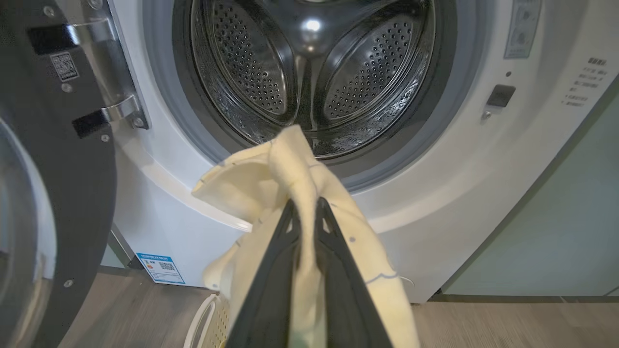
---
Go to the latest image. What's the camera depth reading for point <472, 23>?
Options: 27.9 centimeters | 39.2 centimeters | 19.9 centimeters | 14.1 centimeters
19.9 centimeters
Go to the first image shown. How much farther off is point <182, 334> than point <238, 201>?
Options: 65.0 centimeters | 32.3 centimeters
32.3 centimeters
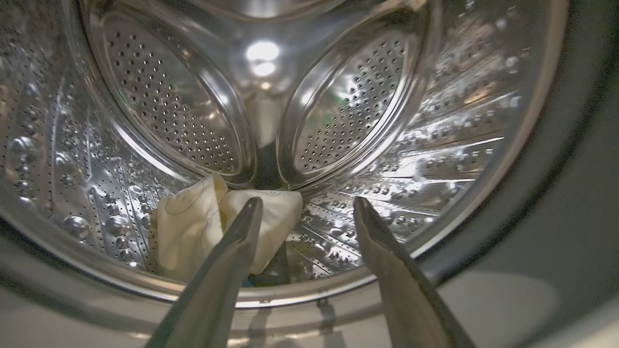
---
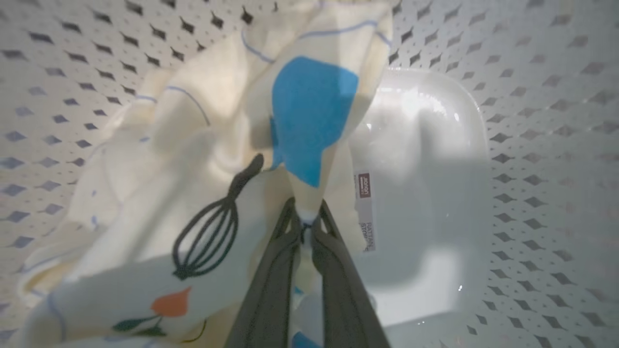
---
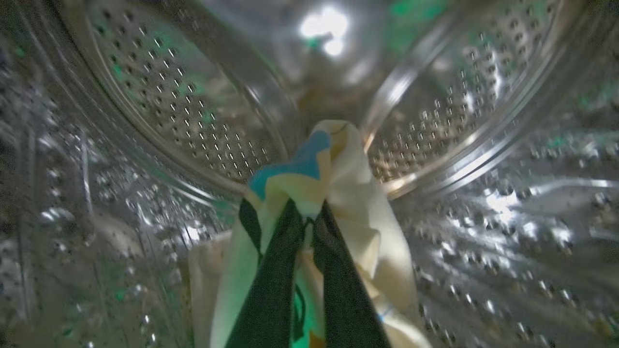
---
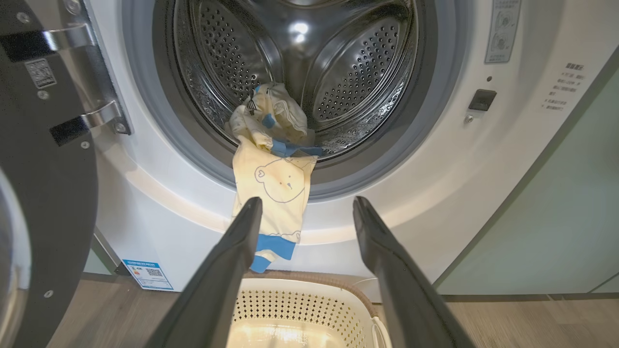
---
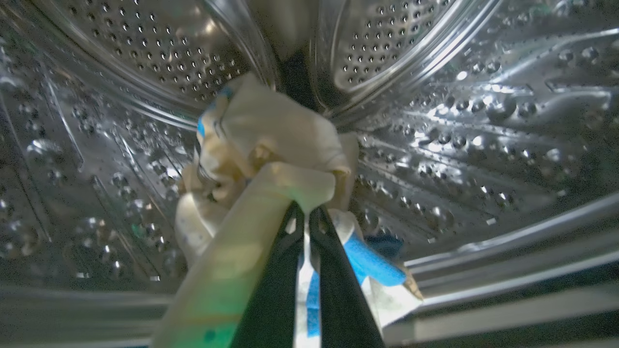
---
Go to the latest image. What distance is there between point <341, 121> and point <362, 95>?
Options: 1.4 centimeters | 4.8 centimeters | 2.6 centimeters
4.8 centimeters
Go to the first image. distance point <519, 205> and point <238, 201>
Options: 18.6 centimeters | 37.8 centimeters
37.8 centimeters
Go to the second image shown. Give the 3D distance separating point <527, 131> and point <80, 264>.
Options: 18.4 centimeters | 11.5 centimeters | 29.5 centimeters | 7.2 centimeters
29.5 centimeters
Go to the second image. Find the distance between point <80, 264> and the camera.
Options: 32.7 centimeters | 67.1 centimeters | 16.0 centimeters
16.0 centimeters
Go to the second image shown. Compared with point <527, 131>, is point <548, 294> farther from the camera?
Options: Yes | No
No
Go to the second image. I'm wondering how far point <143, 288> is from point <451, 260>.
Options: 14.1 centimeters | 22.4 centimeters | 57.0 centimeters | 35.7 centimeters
22.4 centimeters
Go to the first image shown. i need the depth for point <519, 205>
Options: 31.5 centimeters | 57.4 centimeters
31.5 centimeters
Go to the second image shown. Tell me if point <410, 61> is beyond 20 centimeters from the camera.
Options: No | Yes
Yes
